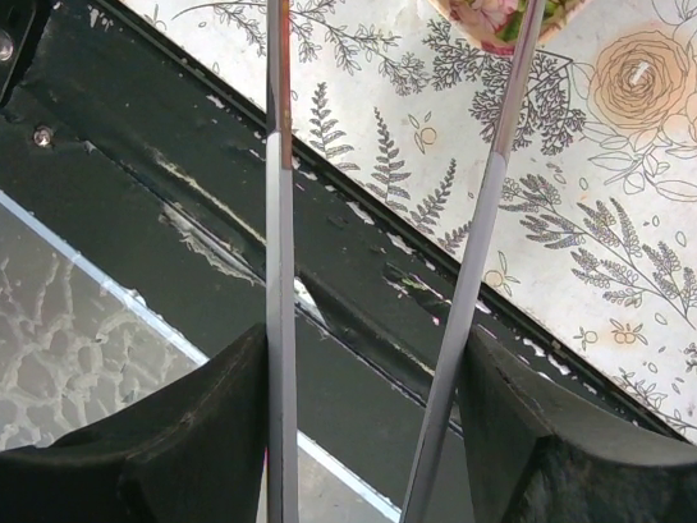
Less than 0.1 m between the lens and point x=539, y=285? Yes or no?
no
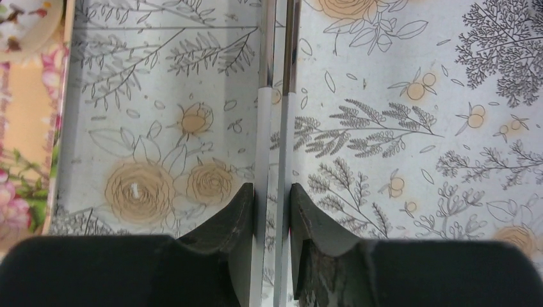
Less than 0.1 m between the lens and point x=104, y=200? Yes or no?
no
